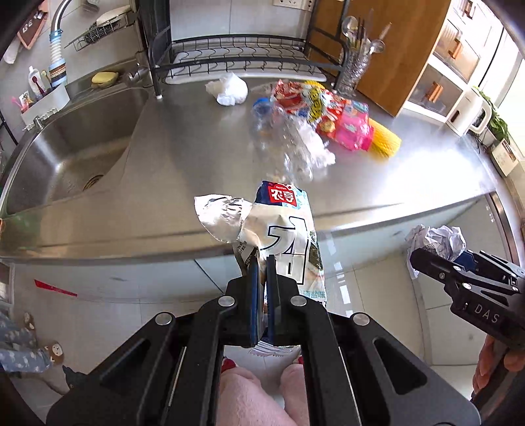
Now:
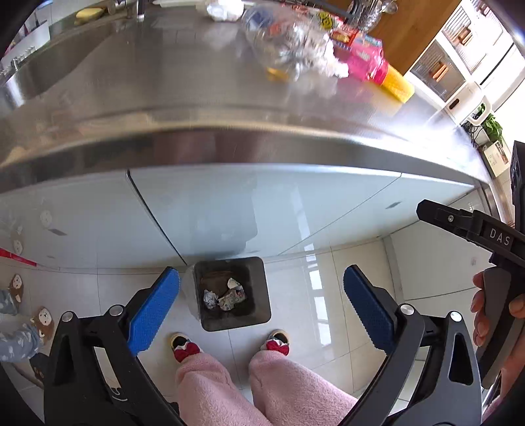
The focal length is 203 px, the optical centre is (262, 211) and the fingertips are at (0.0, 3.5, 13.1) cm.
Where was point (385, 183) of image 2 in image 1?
[383, 227]
